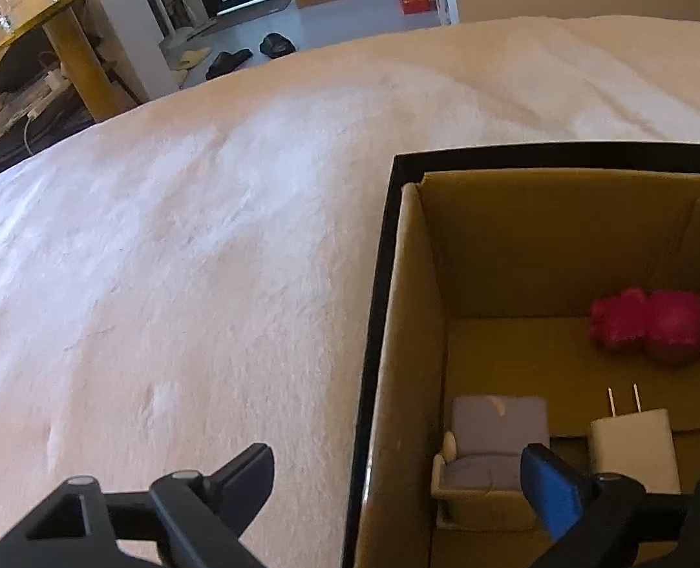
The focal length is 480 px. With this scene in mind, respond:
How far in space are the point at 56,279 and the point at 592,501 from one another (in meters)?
0.507

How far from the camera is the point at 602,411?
196 millimetres

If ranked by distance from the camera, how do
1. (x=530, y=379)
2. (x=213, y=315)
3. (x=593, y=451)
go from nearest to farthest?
(x=593, y=451) → (x=530, y=379) → (x=213, y=315)

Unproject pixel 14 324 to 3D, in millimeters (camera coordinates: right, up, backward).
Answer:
(-355, -31, -416)

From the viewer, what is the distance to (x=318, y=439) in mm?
237

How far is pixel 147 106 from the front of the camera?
687mm

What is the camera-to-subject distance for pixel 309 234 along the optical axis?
0.346 metres

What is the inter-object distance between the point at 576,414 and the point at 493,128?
0.908ft

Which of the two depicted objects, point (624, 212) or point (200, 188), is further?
point (200, 188)

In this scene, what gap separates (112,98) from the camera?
962mm

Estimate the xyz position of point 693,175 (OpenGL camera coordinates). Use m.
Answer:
(0.139, 0.049, -0.159)

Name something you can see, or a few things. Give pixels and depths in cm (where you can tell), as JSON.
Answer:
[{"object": "cardboard box", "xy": [398, 359], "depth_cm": 15.2}, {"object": "white charger", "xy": [637, 446], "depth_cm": 16.4}, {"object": "small grey armchair toy", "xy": [495, 456], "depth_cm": 16.3}, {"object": "black tray", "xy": [382, 268]}]

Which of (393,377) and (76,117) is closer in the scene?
(393,377)

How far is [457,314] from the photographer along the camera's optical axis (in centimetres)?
24.6

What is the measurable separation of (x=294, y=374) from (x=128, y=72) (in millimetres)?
1694

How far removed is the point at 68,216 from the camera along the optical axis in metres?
0.532

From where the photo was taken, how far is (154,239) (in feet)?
1.375

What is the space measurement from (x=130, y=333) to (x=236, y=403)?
0.129 m
